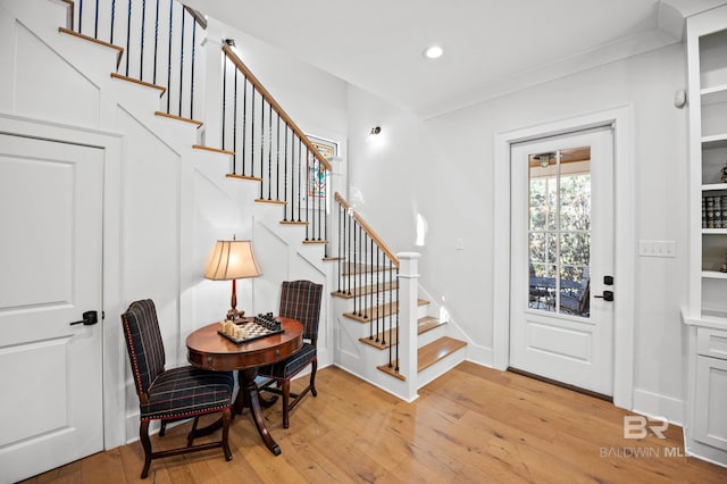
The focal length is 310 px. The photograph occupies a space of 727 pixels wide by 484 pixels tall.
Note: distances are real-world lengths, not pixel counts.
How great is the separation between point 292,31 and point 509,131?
2143 mm

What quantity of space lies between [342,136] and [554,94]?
2987 millimetres

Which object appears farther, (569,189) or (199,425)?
(569,189)

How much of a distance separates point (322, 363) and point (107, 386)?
5.67ft

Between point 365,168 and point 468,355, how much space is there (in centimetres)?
287

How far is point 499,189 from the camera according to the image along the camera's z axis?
314 centimetres

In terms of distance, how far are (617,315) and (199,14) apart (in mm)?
4286

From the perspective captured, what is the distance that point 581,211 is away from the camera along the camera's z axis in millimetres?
2754

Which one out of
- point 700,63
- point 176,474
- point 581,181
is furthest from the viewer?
point 581,181

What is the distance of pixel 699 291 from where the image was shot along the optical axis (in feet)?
6.44

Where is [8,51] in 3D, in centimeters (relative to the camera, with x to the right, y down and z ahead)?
(-191, -102, 169)

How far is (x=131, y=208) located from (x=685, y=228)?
3.82 meters

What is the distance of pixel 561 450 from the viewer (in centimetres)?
200

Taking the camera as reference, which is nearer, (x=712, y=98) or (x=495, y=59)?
(x=712, y=98)

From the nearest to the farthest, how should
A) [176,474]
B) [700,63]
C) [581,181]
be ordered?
[176,474] < [700,63] < [581,181]

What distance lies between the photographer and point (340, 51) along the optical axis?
2.58 m

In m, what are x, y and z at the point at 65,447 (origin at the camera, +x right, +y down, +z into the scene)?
(-1.77, 1.22, 1.87)

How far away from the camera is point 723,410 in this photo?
6.05ft

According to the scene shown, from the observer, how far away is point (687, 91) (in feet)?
7.02

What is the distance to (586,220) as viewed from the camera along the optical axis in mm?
2725

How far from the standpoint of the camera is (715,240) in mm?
2104

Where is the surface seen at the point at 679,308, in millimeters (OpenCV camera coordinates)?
(2264, 476, 2250)
